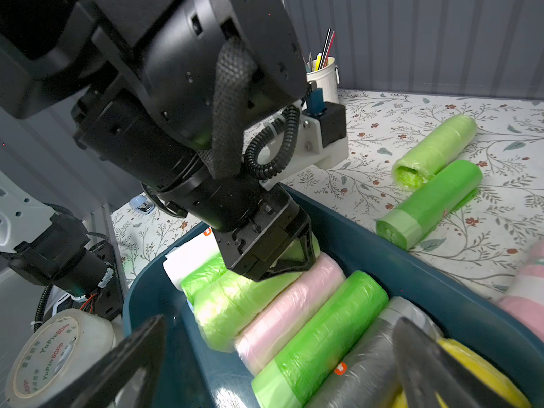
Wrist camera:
| range to pixel column 396, row 184 | 0.35 metres. |
| est. distance pixel column 396, row 184 to pixel column 490, row 197 | 0.11 metres. |
| pixel column 346, row 27-pixel column 312, row 209 closer to camera | Pixel column 312, row 209. |
| pixel column 312, row 209 ↔ pixel column 421, row 276 distance | 0.13 metres. |
